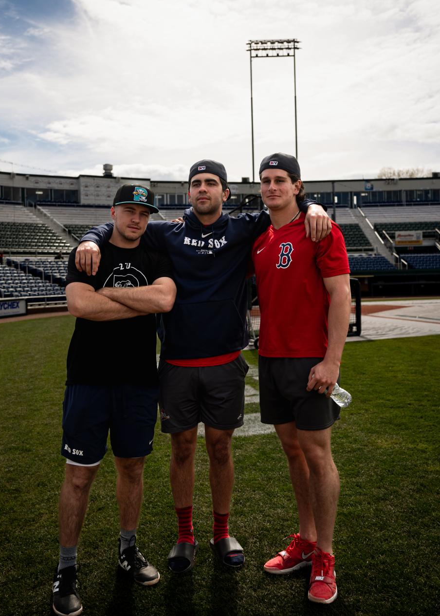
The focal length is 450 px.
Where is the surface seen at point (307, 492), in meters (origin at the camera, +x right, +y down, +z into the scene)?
(0.59, 1.24, 3.03)

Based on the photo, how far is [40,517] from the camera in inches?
139

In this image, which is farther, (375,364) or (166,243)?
(375,364)

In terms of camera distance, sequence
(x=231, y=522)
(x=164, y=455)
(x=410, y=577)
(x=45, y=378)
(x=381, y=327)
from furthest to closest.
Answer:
(x=381, y=327)
(x=45, y=378)
(x=164, y=455)
(x=231, y=522)
(x=410, y=577)

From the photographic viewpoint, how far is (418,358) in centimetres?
919

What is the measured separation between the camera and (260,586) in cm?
272

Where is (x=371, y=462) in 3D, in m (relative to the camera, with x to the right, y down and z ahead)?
(1.46, 1.49, 4.35)

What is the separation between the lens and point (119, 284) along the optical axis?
2921 millimetres

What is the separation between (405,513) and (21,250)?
114 ft

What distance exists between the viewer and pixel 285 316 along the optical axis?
2848 mm

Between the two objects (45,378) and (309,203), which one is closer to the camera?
(309,203)

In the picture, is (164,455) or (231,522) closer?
(231,522)

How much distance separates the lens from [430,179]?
51.7m

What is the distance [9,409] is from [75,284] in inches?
173

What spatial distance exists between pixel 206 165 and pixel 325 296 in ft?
4.12

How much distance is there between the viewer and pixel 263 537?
3.21 meters

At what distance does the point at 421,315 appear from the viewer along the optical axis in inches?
707

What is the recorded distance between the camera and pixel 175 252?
313cm

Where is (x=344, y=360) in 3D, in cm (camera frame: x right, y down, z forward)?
(252, 105, 915)

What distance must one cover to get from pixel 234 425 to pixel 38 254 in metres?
34.0

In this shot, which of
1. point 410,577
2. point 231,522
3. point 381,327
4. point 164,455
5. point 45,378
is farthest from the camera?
point 381,327

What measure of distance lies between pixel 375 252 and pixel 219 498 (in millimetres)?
41628

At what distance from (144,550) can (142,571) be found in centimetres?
33
